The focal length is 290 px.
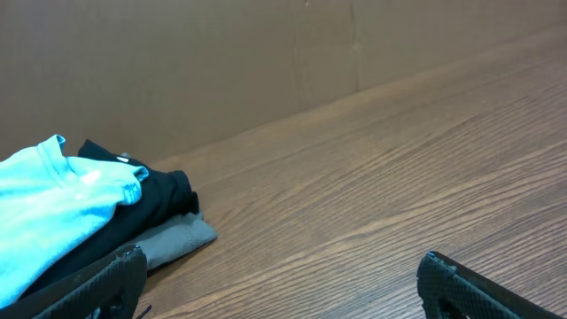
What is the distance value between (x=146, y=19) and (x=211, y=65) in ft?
0.416

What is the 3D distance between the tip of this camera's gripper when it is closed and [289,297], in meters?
0.203

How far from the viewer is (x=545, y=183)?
1.055 feet

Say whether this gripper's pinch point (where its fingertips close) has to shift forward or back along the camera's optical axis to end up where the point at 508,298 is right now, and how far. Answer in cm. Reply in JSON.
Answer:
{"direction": "back", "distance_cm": 3.2}

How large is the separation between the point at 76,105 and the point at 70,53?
8.7cm

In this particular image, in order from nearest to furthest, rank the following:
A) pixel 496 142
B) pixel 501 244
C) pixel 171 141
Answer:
1. pixel 501 244
2. pixel 496 142
3. pixel 171 141

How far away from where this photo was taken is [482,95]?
0.531m

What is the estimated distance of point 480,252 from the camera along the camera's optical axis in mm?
269

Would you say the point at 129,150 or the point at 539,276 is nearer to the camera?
the point at 539,276

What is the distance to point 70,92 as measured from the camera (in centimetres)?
49.2

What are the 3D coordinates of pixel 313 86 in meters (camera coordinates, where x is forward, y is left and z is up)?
(0.633, -0.063, 0.163)

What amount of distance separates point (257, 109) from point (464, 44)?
549 mm

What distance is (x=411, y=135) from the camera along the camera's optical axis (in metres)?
0.468

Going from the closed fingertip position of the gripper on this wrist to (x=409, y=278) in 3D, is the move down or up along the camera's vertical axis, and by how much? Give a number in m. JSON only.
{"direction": "down", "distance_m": 0.075}

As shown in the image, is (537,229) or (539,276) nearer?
(539,276)

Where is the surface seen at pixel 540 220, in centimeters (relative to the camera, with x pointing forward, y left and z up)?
(28.4, -25.5, -5.9)

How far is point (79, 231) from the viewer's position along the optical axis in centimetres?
27.1

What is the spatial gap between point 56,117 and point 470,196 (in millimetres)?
652

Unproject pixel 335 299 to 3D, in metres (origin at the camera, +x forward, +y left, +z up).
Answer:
(0.261, -0.046, -0.127)

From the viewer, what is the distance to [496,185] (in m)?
0.335

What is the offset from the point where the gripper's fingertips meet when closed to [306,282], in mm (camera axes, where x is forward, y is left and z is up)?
(188, -23, -86)

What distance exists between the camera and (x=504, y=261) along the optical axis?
256mm

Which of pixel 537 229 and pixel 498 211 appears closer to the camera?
pixel 537 229

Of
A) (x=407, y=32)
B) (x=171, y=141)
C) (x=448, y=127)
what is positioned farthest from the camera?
(x=407, y=32)

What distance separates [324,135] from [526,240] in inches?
12.98

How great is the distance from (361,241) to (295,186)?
13.7 cm

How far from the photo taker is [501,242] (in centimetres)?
27.3
